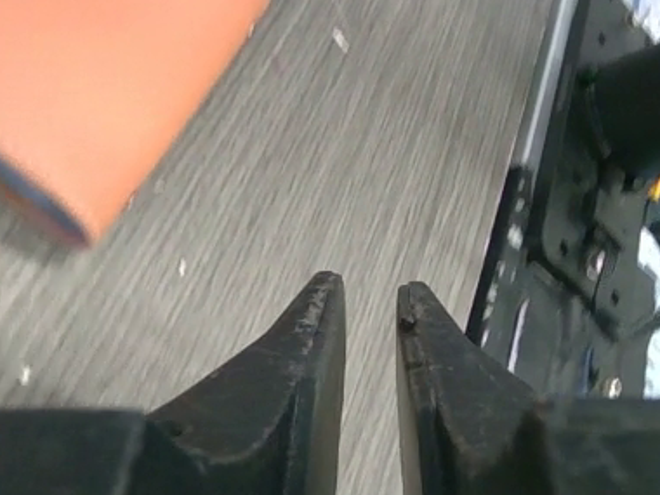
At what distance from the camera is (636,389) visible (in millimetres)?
334

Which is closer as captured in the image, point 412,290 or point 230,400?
point 230,400

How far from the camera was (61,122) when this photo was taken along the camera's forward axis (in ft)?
0.571

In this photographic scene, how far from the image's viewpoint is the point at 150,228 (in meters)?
0.207

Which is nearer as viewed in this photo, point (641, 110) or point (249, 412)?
point (249, 412)

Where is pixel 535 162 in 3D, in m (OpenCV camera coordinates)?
(0.094, -0.039, 0.334)

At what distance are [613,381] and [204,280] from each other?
7.63 inches

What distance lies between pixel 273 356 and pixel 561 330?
0.781ft

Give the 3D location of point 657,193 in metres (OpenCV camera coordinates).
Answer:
(0.174, -0.028, 0.385)

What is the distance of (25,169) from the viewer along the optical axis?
0.167 m

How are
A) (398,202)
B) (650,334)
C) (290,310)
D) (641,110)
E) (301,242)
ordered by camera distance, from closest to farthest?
(290,310) < (301,242) < (398,202) < (641,110) < (650,334)

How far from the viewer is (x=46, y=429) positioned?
0.116 ft

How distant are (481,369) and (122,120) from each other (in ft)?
0.407

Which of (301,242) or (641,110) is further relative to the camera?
(641,110)

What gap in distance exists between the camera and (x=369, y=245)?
0.845 feet

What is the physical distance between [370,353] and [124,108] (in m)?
0.111

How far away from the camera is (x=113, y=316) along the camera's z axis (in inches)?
7.68

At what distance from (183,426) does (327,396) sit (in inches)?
1.34

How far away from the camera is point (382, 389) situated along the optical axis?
0.246m

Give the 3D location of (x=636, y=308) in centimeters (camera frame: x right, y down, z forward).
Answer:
(14.4, 2.8, 34.4)

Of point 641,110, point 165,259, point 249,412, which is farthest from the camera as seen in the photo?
point 641,110

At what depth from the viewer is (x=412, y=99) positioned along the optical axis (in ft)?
0.953

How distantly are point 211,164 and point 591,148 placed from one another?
20.3 cm
